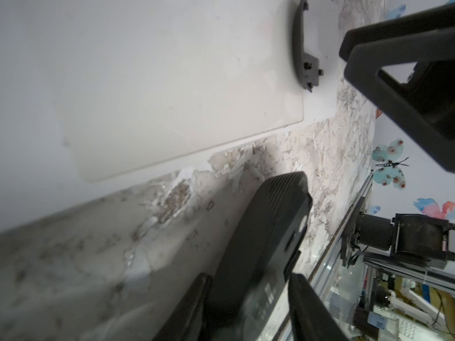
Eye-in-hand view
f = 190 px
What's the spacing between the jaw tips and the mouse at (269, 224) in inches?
1.2

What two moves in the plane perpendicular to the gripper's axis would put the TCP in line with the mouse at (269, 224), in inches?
0.4 to the right, 1.1 up

